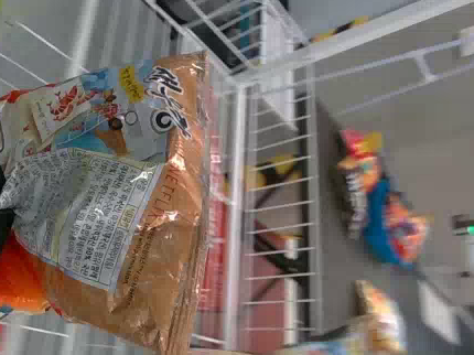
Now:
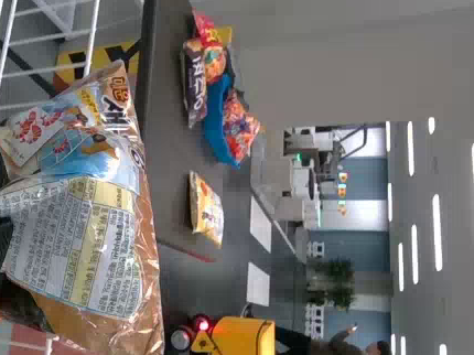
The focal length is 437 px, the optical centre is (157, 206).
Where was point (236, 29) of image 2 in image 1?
[386, 135]
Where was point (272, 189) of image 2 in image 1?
[446, 270]
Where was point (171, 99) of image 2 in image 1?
[330, 217]
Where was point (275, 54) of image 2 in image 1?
[430, 150]
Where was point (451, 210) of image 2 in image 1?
out of view
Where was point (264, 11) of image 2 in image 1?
[411, 113]
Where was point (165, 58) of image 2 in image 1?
[322, 180]
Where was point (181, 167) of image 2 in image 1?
[349, 277]
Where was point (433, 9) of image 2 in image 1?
out of view
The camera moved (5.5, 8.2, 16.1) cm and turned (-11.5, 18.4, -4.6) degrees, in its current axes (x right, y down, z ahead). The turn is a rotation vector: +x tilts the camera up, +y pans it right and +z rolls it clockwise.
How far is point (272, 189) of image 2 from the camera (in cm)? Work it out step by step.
Match in image 1: (446, 270)
Lens distortion: small
With the camera's turn undone = (446, 270) rotated by (11.5, -18.4, 4.6) degrees = (271, 193)
Parallax in y = 193 - 189 = 4 px, too small to triangulate
Estimated depth: about 612.5 cm
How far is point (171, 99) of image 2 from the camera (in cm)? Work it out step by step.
Match in image 1: (330, 217)
Lens distortion: small
With the camera's turn undone = (330, 217) rotated by (11.5, -18.4, 4.6) degrees = (184, 138)
Parallax in y = 138 - 99 = 39 px
Pixels from centre = 138 - 206 = -68 px
Depth = (focal length * move down - pixels from centre * move ahead) / parallax = (437 * 8.2 - (-68) * 16.1) / 39 = (3583.4 - (-1094.8)) / 39 = 4678.2 / 39 = 120.0 cm
